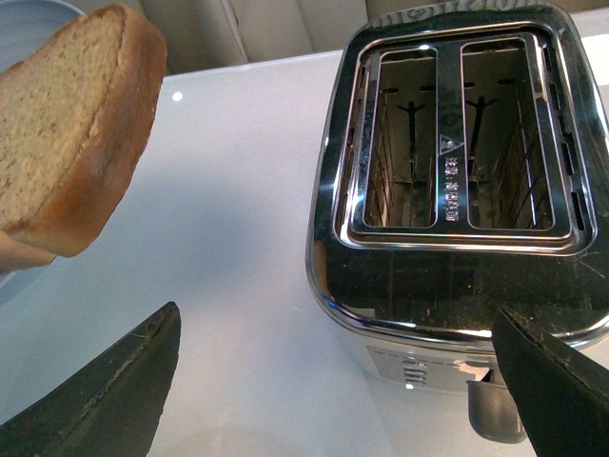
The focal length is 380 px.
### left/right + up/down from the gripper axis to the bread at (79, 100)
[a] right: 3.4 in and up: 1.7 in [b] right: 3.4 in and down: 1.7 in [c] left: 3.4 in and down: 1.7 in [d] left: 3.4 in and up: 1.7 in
d

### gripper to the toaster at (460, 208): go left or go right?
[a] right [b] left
a

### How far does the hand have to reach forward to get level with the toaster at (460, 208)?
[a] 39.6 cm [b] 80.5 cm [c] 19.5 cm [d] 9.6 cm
d

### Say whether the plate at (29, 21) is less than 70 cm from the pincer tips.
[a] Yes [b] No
a

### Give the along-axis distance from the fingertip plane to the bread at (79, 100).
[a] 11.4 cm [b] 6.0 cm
b

